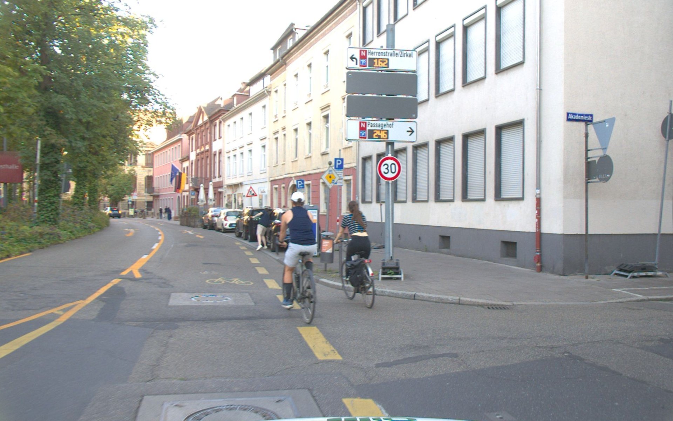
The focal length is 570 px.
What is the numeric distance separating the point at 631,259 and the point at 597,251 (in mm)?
1010

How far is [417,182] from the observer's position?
841 inches

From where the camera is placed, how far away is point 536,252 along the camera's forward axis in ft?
48.1

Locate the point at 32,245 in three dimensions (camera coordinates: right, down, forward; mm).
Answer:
(-9579, 1135, 17494)

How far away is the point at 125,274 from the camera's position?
1253cm

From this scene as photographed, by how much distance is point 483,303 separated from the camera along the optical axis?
10696 millimetres

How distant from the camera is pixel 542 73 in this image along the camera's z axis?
14.2 metres

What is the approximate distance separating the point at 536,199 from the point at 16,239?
14681 millimetres

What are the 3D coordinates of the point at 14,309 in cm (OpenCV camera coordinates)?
(-462, 138, 799)

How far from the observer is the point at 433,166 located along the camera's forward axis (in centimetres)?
1999

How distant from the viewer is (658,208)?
14161 millimetres

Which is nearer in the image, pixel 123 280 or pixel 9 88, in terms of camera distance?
pixel 123 280

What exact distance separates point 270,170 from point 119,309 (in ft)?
118

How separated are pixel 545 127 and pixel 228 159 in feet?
149

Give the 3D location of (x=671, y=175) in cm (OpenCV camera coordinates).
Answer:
(833, -76, 1430)

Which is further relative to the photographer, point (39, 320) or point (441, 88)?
point (441, 88)

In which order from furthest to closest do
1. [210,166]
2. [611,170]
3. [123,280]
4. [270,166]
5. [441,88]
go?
[210,166]
[270,166]
[441,88]
[611,170]
[123,280]

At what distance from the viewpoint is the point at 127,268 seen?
13.7 meters

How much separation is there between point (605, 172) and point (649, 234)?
8.44ft

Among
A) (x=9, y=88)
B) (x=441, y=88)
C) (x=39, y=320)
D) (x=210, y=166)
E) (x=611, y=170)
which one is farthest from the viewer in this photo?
(x=210, y=166)

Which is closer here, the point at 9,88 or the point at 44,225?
the point at 9,88

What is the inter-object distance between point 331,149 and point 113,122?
1366 centimetres

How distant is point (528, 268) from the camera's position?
1460 cm
